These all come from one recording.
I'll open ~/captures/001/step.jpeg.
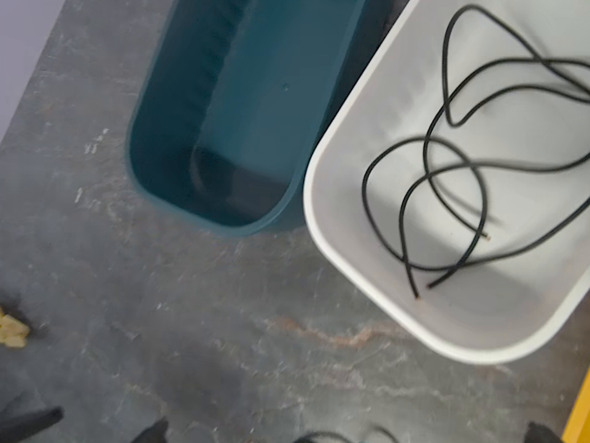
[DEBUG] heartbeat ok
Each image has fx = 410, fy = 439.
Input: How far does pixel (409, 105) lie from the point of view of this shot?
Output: 28.7 cm.
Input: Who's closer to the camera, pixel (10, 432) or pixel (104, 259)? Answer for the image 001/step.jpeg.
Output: The nearer one is pixel (10, 432).
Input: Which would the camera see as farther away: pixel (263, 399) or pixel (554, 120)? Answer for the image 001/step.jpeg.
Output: Pixel (263, 399) is farther.
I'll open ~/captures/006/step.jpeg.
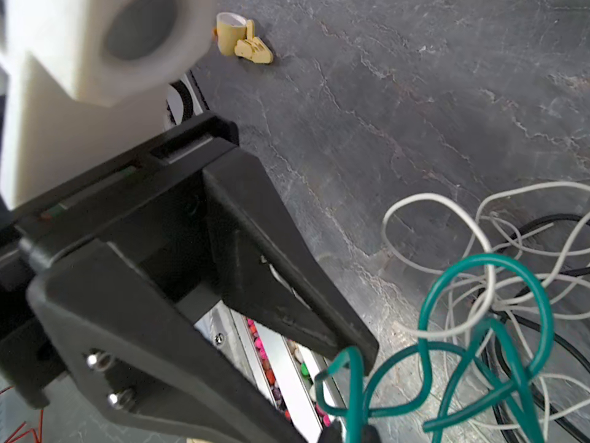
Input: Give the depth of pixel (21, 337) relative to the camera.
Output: Roughly 13.8 cm from the viewpoint.
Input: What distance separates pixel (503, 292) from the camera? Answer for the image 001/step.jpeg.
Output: Its depth is about 24.8 cm.
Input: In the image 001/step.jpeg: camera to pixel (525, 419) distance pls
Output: 23.7 cm or so.
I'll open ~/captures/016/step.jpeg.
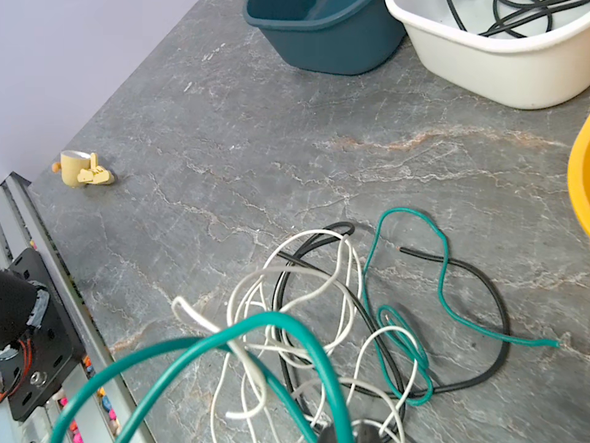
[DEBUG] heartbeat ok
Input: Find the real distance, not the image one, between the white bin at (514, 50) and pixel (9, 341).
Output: I get 46.5 cm.
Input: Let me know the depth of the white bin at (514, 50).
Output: The white bin at (514, 50) sits about 21.0 cm away.
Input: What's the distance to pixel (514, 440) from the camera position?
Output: Approximately 18.4 cm.
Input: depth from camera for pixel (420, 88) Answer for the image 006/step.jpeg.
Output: Pixel (420, 88) sits about 30.1 cm away.
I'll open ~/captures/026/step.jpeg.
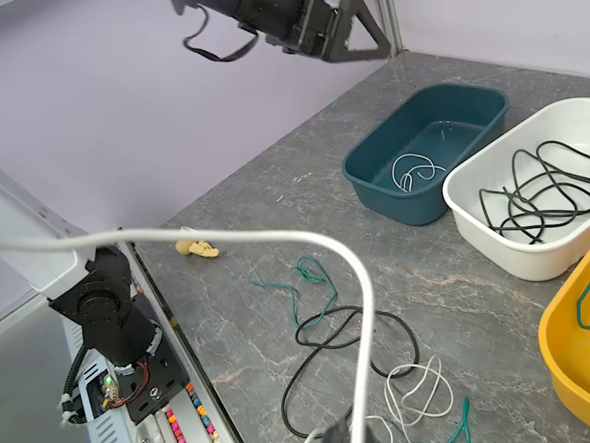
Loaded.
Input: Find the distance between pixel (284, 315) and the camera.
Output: Close to 52.4 cm.
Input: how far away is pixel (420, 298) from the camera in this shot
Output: Somewhere near 45.8 cm.
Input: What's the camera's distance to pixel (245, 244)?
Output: Maybe 65.7 cm.
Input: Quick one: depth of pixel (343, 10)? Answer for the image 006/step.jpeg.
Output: Somewhere near 37.5 cm.
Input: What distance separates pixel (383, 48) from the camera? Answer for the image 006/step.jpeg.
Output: It's 33.4 cm away.
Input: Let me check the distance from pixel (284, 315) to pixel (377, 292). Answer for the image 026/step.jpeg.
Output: My estimate is 12.0 cm.
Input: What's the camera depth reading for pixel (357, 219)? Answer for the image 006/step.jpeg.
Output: Around 31.2 cm.
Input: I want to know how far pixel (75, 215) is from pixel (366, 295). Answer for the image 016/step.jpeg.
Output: They're about 39.6 cm apart.
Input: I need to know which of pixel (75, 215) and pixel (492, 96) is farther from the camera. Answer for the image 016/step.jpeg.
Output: I'd go with pixel (75, 215).
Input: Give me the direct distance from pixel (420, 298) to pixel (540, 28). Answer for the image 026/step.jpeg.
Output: Somewhere around 54.3 cm.
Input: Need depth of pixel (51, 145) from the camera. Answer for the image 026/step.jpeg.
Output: 72.4 cm.
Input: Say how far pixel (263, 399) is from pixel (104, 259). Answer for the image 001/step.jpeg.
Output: Close to 21.6 cm.
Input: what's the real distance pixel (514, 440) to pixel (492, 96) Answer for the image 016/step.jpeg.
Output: I'd say 19.5 cm.
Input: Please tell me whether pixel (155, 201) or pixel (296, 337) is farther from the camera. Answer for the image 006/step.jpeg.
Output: Pixel (296, 337) is more distant.
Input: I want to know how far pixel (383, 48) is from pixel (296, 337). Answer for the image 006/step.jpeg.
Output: Best guess: 26.0 cm.
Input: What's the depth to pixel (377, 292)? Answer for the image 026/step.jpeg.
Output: Roughly 48.9 cm.
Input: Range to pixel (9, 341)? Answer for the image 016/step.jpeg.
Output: Close to 41.2 cm.
